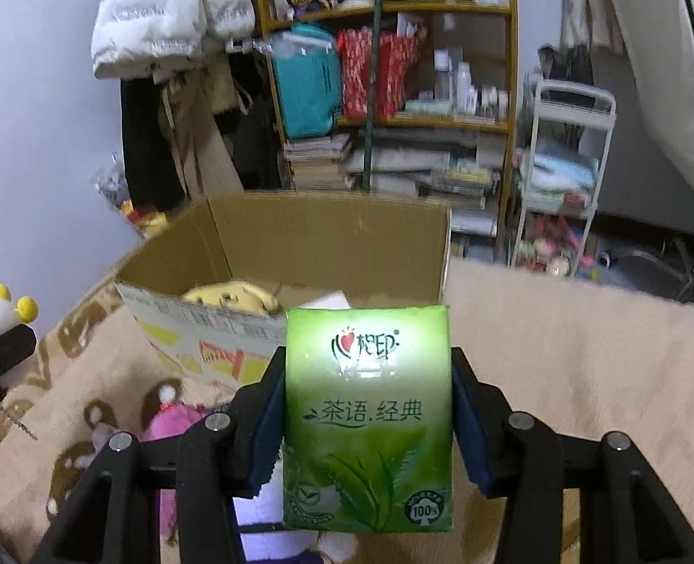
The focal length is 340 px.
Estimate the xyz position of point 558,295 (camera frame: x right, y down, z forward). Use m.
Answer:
(0.229, 0.017, 0.323)

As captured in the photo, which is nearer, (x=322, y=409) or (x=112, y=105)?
(x=322, y=409)

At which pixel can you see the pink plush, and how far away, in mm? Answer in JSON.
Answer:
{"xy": [173, 422], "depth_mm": 211}

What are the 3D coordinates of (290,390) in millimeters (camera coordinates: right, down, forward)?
(-17, 32, 97)

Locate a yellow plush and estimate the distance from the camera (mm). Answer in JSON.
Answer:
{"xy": [232, 296], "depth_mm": 291}

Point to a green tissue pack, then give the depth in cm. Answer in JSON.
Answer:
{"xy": [368, 416], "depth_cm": 9.2}

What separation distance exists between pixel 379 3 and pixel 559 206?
0.661 metres

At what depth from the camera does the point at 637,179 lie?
0.858 meters

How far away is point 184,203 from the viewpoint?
1041 mm

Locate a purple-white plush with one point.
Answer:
(282, 561)

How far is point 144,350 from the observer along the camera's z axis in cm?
31.6

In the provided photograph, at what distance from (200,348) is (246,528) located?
135mm

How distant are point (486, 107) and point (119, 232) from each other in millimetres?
1318

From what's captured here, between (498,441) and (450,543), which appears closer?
(498,441)

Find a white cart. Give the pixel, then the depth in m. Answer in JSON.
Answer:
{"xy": [566, 165], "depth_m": 0.677}

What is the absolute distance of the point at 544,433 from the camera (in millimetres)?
67

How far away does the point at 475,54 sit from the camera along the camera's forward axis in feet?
2.784

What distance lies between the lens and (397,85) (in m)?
0.799

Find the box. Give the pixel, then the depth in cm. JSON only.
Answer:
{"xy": [315, 232], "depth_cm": 31.7}

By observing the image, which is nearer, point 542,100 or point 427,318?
point 427,318

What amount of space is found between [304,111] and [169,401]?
32.92 inches

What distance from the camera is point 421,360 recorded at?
0.096 meters

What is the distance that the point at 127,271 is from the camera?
0.796ft
